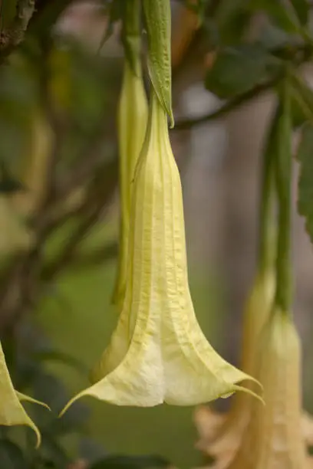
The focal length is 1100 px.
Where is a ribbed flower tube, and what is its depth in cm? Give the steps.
Location: (159, 300)
Edge pixels: (152, 90), (161, 401)
Apparent size = √((161 − 152)² + (401 − 90)²) = 311 px
True size ≈ 18.2 cm
Depth = focal length × true size ÷ apparent size = 1100 × 18.2 ÷ 311 = 64.4 cm
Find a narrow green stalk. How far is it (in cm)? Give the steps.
Location: (284, 202)
Edge pixels: (284, 310), (286, 78)
Apparent size = √((286 − 284)² + (310 − 78)²) = 232 px
True size ≈ 15.7 cm
Depth = focal length × true size ÷ apparent size = 1100 × 15.7 ÷ 232 = 74.4 cm
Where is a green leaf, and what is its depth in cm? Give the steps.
Location: (238, 70)
Edge pixels: (206, 87), (269, 54)
Apparent size = √((269 − 206)² + (87 − 54)²) = 71 px
True size ≈ 4.9 cm
Depth = focal length × true size ÷ apparent size = 1100 × 4.9 ÷ 71 = 75.9 cm
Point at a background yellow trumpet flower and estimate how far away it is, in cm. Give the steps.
Location: (128, 159)
Edge pixels: (119, 303), (137, 57)
Apparent size = √((137 − 119)² + (303 − 57)²) = 247 px
True size ≈ 15.8 cm
Depth = focal length × true size ÷ apparent size = 1100 × 15.8 ÷ 247 = 70.4 cm
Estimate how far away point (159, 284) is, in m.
0.65
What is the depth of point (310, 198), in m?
0.73
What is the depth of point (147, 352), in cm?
63.5
